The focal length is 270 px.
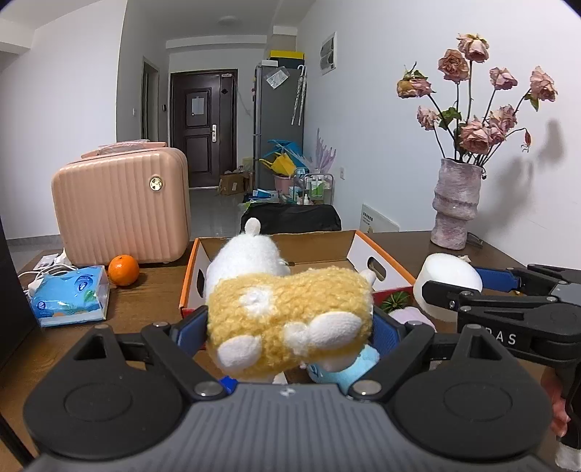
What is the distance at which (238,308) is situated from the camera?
12.6cm

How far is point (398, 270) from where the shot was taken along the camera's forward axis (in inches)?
15.93

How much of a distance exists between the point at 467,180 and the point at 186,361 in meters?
0.71

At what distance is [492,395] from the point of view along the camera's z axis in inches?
1.75

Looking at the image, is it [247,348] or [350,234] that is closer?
[247,348]

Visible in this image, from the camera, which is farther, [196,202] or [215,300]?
[196,202]

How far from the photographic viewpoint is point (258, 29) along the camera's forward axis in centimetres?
312.1

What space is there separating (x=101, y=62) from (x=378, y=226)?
2.85 metres

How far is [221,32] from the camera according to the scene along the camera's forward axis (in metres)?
3.15

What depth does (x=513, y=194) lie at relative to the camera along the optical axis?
0.59m

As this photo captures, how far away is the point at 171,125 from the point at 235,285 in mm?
4793

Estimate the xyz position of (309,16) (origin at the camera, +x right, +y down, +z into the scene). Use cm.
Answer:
(23.3, -256.6, 228.7)

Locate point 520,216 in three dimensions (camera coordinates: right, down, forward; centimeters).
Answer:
(67.0, -7.6, 56.9)

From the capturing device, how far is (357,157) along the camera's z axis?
168.1 cm

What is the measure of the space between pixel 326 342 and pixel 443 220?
2.198 feet

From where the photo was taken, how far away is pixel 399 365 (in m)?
0.07

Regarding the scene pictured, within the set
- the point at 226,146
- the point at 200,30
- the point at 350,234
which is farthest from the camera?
the point at 226,146

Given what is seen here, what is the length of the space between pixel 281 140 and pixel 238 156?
6.727 ft

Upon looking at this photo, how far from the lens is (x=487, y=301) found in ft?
0.42

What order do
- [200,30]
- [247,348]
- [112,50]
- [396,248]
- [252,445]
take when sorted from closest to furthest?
[252,445] < [247,348] < [396,248] < [112,50] < [200,30]

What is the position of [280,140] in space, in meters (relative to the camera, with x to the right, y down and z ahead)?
(-0.091, -1.140, 2.878)

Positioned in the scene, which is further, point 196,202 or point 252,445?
point 196,202

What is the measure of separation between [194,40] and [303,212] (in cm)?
397.5
